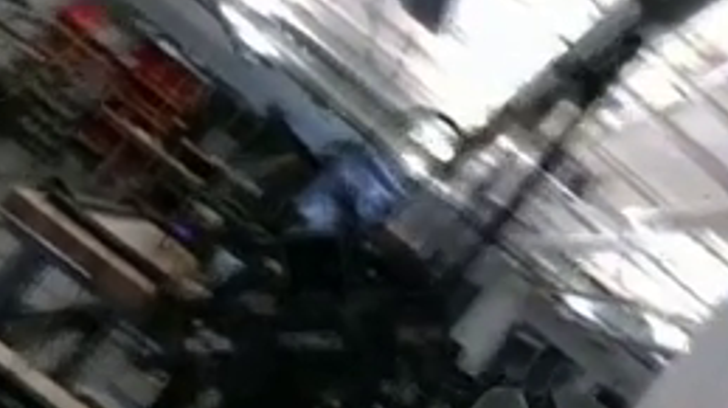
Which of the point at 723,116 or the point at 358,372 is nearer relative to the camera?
the point at 358,372

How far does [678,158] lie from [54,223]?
3804mm

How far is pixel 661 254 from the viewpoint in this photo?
4.864 m

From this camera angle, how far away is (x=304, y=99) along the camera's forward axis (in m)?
5.272

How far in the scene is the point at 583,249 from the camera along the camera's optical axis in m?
4.974

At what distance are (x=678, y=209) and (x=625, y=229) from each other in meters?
0.330

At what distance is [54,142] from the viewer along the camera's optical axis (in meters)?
5.074

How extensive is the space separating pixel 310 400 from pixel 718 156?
4387 mm

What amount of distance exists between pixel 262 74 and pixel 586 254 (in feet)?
6.786

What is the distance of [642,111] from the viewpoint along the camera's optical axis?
4860 millimetres

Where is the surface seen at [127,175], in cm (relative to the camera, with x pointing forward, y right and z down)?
(510.8, -125.3, -14.0)

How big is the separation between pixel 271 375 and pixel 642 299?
435.5cm

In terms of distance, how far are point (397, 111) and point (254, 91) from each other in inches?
32.05

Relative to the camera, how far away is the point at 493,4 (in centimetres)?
470.5

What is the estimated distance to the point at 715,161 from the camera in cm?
466.9

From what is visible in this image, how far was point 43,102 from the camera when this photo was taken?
5.068m

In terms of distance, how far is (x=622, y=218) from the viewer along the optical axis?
16.370ft

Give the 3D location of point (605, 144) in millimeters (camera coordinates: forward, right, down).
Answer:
(5017, 1357, -329)

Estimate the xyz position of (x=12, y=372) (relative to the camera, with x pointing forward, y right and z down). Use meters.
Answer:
(0.834, -0.308, 0.151)
